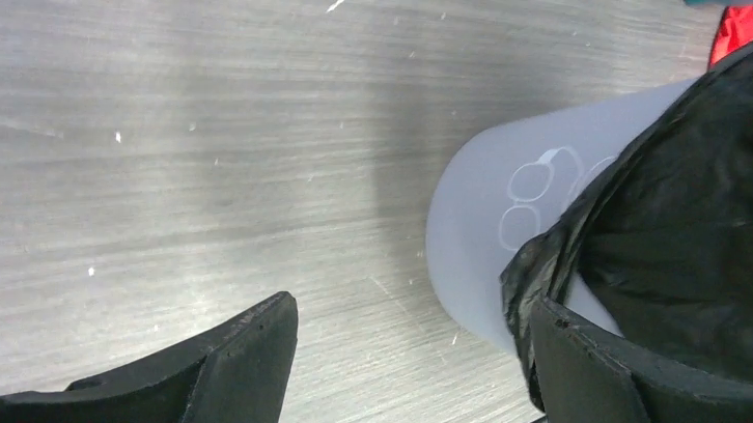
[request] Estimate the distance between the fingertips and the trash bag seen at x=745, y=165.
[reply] 120 millimetres.
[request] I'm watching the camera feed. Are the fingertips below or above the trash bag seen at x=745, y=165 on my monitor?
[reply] Below.
